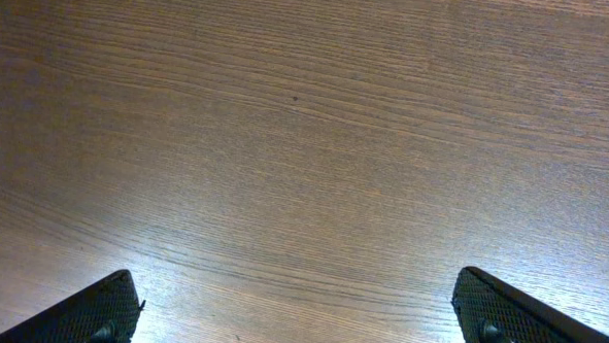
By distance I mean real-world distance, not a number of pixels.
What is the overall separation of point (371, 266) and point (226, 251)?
135mm

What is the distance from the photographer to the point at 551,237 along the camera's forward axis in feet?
0.89

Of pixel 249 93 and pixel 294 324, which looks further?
pixel 294 324

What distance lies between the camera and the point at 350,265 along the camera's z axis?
30.0cm

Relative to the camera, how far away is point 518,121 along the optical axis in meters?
0.26

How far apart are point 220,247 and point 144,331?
13.6 centimetres

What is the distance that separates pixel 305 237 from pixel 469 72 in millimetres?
190

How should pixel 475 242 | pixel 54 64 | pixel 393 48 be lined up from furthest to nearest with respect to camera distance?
1. pixel 54 64
2. pixel 475 242
3. pixel 393 48

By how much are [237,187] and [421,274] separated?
17.9cm

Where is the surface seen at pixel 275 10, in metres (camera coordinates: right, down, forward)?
(-0.023, -0.129, 0.267)

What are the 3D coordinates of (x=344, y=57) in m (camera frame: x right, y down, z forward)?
(0.032, -0.091, 0.266)

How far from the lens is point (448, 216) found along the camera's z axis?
27.9 centimetres

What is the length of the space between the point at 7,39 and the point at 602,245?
0.55 metres

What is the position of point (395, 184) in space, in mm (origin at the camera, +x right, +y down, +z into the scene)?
(76, 11, 280)

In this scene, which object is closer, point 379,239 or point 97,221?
point 379,239

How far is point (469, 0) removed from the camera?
0.24m

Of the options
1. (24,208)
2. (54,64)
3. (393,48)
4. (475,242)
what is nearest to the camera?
(393,48)

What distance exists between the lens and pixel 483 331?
84mm

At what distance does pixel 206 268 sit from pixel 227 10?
0.23 m

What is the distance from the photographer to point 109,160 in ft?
1.04

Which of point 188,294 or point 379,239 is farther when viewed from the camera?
point 188,294

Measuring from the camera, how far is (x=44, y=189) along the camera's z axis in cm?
33.4

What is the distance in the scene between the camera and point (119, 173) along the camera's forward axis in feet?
1.04
